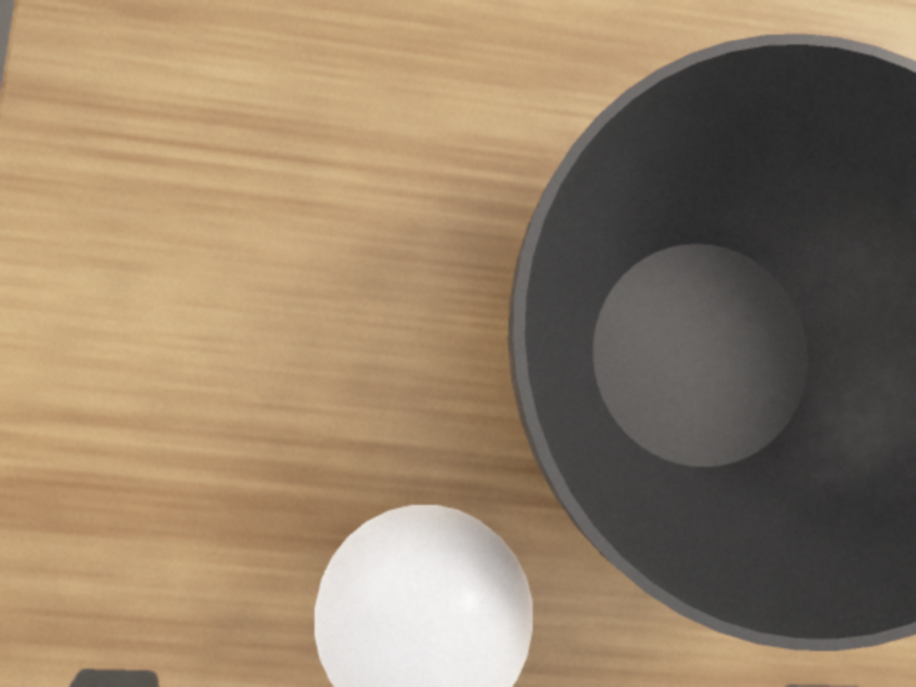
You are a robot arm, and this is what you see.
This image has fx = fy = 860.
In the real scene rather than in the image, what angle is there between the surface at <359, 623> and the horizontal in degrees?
approximately 37 degrees
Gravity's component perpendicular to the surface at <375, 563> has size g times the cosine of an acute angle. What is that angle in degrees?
approximately 50 degrees
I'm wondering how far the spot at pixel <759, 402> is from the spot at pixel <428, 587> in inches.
approximately 5 inches
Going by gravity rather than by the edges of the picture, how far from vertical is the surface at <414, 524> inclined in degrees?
approximately 26 degrees
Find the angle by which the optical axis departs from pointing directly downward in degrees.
approximately 8 degrees
